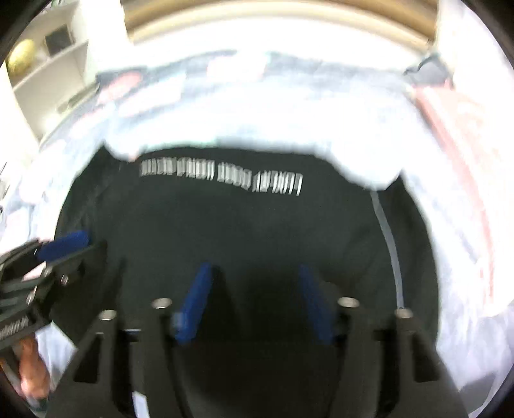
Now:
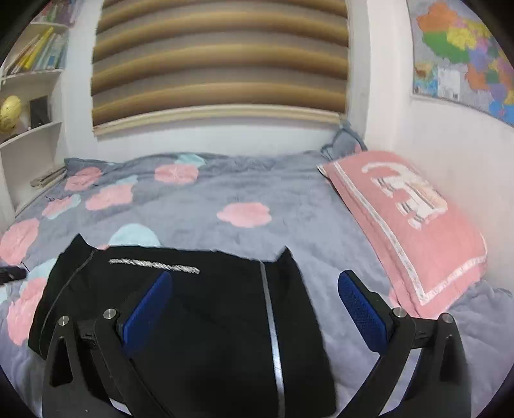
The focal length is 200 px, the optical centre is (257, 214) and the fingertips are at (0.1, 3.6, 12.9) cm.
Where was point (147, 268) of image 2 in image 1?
[202, 180]
